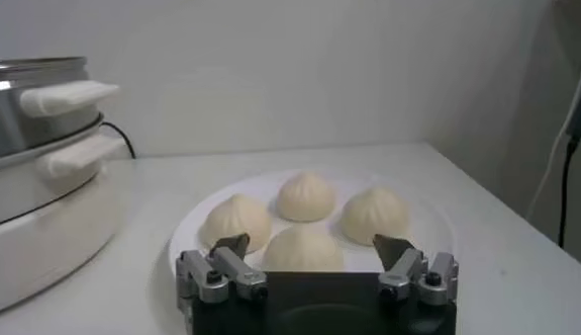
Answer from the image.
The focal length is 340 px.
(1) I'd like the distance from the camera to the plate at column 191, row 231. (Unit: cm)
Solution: 38.8cm
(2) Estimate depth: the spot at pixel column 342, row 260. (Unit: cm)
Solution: 31.0cm
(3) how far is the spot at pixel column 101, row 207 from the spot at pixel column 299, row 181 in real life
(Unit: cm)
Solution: 24.2cm
